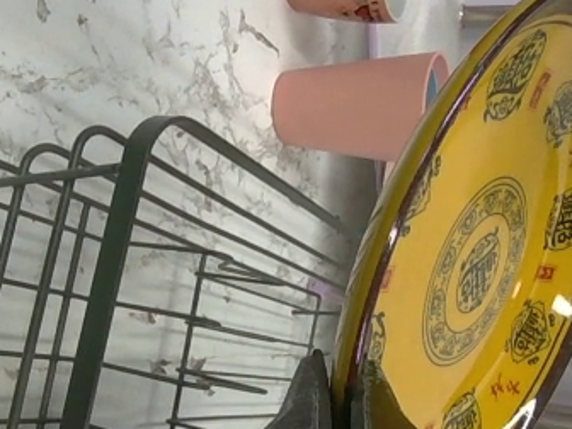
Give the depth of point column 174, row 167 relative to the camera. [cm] Point column 174, row 167 sits about 43.0 centimeters away.
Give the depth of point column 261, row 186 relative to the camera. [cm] Point column 261, row 186 sits about 53.2 centimeters away.
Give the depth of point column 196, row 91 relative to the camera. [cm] Point column 196, row 91 sits about 44.7 centimeters away.
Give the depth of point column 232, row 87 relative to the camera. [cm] Point column 232, row 87 sits about 48.5 centimeters away.
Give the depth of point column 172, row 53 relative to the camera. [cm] Point column 172, row 53 sits about 42.3 centimeters away.
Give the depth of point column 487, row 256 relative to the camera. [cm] Point column 487, row 256 sits about 19.3 centimeters away.
